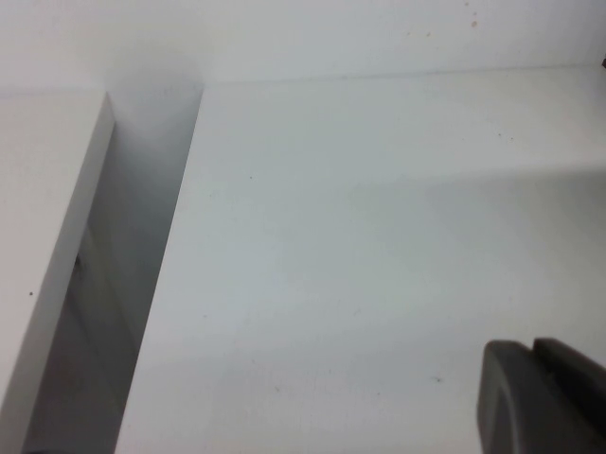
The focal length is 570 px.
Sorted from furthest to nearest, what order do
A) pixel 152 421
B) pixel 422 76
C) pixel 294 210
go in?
pixel 422 76, pixel 294 210, pixel 152 421

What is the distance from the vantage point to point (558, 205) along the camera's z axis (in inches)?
16.04

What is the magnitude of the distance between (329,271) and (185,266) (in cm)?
9.3

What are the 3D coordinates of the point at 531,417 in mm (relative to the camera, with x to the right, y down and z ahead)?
(32, 25, 79)

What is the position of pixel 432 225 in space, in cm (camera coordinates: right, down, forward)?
(9.2, -0.6, 39.5)

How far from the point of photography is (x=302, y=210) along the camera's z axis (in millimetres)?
413

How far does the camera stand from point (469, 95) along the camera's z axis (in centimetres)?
54.4

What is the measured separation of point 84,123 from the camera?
504 millimetres

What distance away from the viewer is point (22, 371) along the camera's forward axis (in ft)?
1.020

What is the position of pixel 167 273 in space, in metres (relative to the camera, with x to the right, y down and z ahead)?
(-0.084, 0.025, 0.364)

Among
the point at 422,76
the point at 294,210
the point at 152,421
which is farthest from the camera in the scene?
the point at 422,76

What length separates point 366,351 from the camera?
313 mm

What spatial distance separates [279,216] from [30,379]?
0.613 feet

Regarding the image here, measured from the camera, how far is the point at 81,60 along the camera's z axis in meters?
0.525

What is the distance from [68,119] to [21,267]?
0.193m

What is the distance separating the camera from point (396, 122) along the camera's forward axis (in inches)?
20.01

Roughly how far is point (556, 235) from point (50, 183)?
14.31 inches

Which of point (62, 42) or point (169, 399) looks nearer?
point (169, 399)

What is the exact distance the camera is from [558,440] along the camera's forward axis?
0.240ft

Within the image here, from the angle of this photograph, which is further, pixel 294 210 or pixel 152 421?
pixel 294 210

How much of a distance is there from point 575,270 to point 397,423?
6.36 inches

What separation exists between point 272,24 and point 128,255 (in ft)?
1.051

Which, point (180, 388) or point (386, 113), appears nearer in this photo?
point (180, 388)
